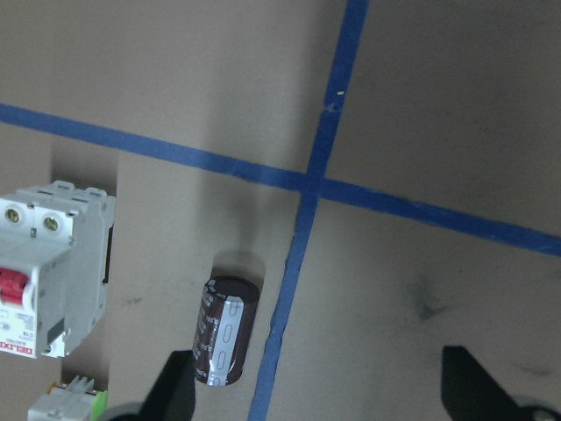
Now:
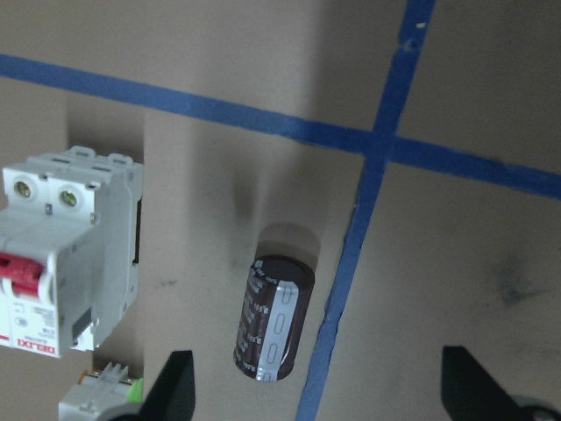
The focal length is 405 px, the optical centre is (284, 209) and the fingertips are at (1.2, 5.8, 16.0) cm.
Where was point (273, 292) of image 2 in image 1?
[222, 305]
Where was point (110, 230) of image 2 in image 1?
[85, 252]
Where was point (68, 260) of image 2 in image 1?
[48, 274]
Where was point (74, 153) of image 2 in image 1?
[56, 187]
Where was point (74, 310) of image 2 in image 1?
[51, 318]
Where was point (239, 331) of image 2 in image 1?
[194, 342]
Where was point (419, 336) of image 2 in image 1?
[350, 347]
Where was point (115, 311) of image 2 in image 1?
[85, 324]
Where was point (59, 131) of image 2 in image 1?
[44, 167]
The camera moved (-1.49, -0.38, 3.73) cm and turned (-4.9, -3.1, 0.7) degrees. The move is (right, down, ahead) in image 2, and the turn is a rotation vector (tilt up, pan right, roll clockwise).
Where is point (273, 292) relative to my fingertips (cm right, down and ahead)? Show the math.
Match in image 1: (222, 305)
Lens distortion: small
Corrected for the turn = (222, 305) rotated by (4.9, 3.1, -0.7) degrees = (246, 269)
Disparity in x = 246 - 273 = -27 px
Pixels from centre = 246 - 284 = -38 px
Depth = (focal length * move right - pixels from centre * move ahead) / disparity = (405 * (-1.49) - (-38) * 3.73) / (-27) = (-603.45 - (-141.74)) / (-27) = -461.71 / (-27) = 17.1 cm
Right of the camera = (x - centre x) * depth / focal length = (273 - 284) * 17.1 / 405 = -0.5 cm
Down from the camera = (y - centre y) * depth / focal length = (292 - 209) * 17.1 / 405 = 3.5 cm
From the fingertips = (right, down, depth) - fingertips = (-0.5, 3.5, 17.1) - (1.2, 5.8, 16.0) = (-1.7, -2.3, 1.1) cm
Between the fingers? no
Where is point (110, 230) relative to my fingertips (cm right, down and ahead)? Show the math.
Match in image 1: (85, 252)
Lens distortion: small
Corrected for the turn = (85, 252) rotated by (4.9, 3.1, -0.7) degrees = (113, 219)
Disparity in y = 219 - 230 = -11 px
Pixels from centre = 219 - 209 = 10 px
Depth = (focal length * move down - pixels from centre * move ahead) / disparity = (405 * (-0.38) - 10 * 3.73) / (-11) = (-153.9 - 37.3) / (-11) = -191.2 / (-11) = 17.4 cm
Right of the camera = (x - centre x) * depth / focal length = (110 - 284) * 17.4 / 405 = -7.5 cm
Down from the camera = (y - centre y) * depth / focal length = (230 - 209) * 17.4 / 405 = 0.9 cm
From the fingertips = (right, down, depth) - fingertips = (-7.5, 0.9, 17.4) - (1.2, 5.8, 16.0) = (-8.7, -4.9, 1.4) cm
Between the fingers? no
